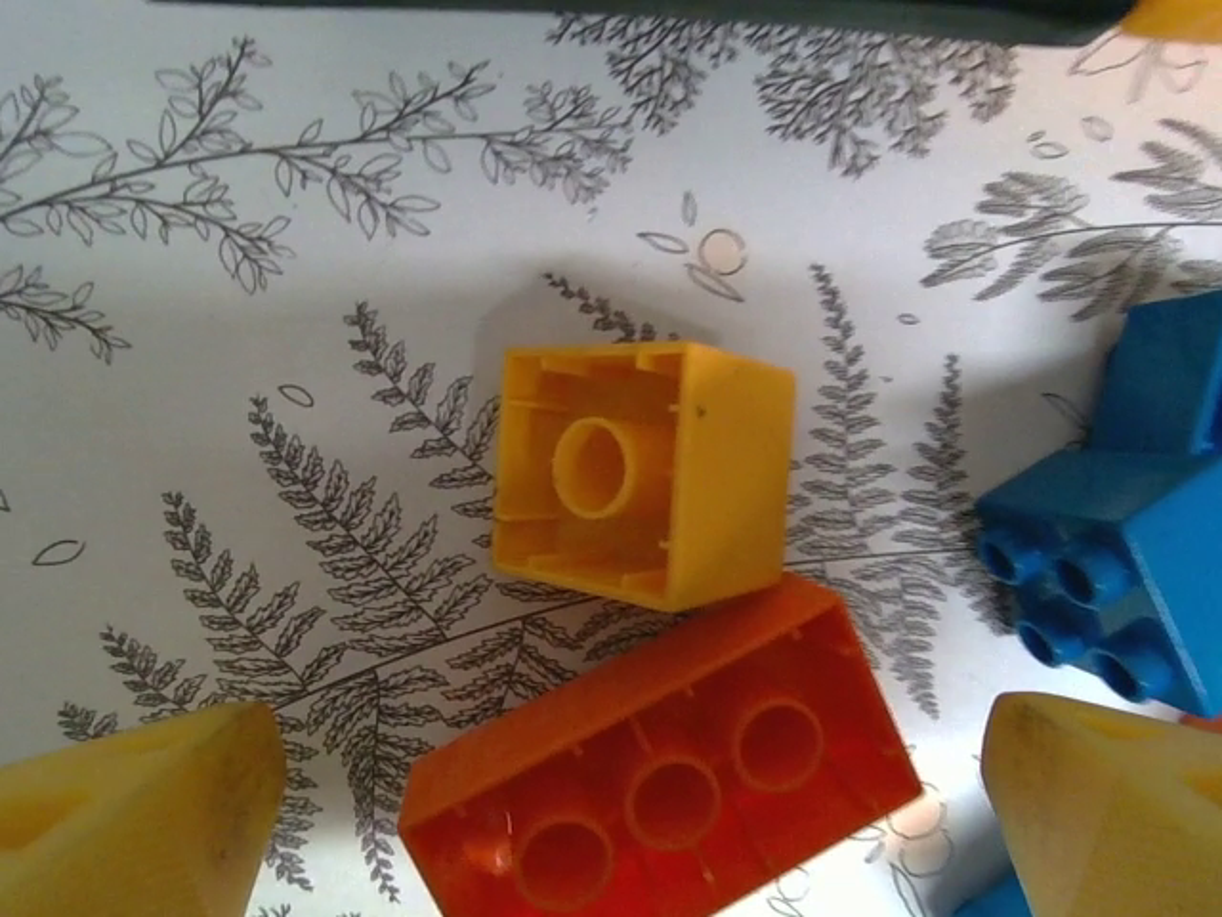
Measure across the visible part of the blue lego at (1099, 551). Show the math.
Real size ≈ 3.5 cm
Endpoints: (1099, 449), (1099, 677)
Apparent size = 677 - 449 = 228 px
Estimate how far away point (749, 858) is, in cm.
10.0
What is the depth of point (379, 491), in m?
0.110
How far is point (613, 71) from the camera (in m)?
0.114
